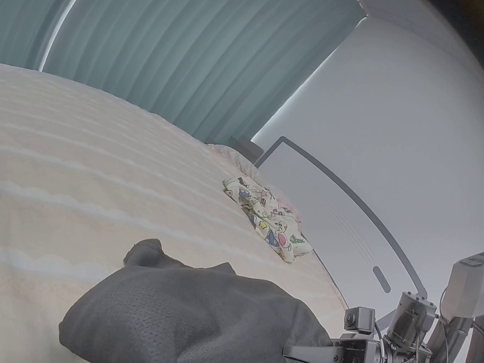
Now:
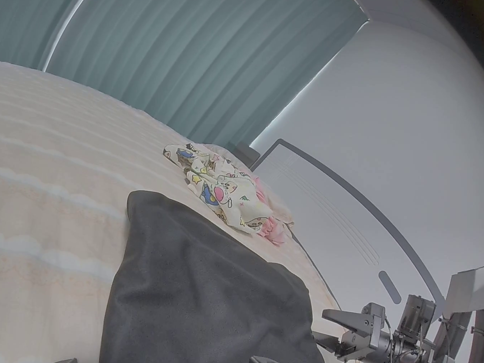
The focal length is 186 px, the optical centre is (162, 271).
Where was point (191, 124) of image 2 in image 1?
[197, 121]
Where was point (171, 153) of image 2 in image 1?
[233, 193]
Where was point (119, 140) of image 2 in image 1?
[206, 191]
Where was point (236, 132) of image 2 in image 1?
[238, 126]
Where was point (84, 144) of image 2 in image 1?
[208, 217]
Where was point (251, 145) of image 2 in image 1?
[252, 139]
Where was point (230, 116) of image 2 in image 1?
[233, 111]
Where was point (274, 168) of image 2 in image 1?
[279, 166]
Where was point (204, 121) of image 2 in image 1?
[208, 118]
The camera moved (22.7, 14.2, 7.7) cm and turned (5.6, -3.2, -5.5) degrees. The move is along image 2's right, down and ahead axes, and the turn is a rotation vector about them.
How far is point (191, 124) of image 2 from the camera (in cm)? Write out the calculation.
In image 1: (197, 121)
Lens distortion: too large to triangulate
Depth by eye ≈ 128.7 cm
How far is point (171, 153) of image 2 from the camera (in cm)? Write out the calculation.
In image 1: (233, 193)
Lens distortion: too large to triangulate
Depth by eye ≈ 42.3 cm
